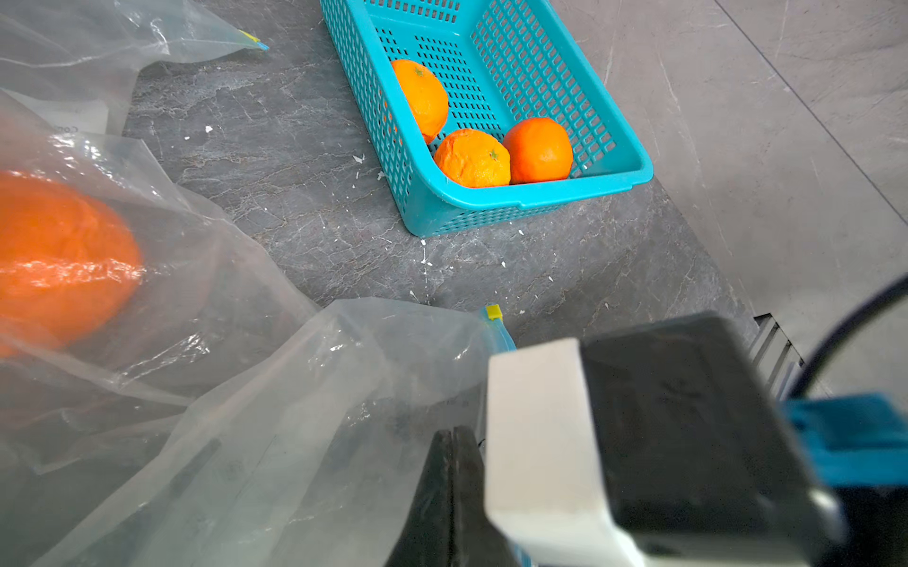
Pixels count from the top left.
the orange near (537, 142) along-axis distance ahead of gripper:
26.5 cm.
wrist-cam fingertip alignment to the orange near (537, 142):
Right: 8.2 cm; up: 5.2 cm.
